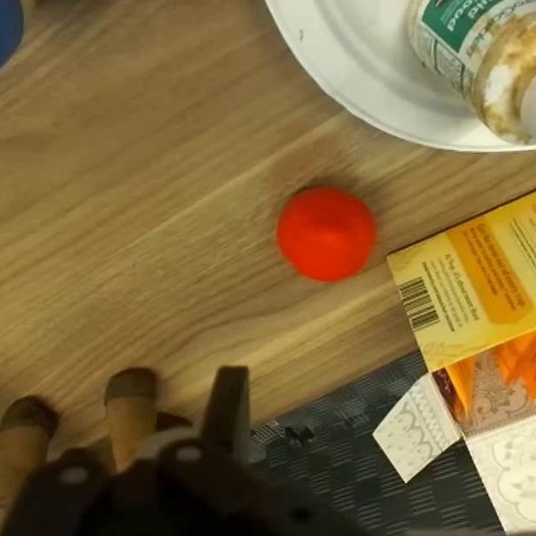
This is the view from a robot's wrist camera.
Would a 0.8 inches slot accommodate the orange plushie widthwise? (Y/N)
N

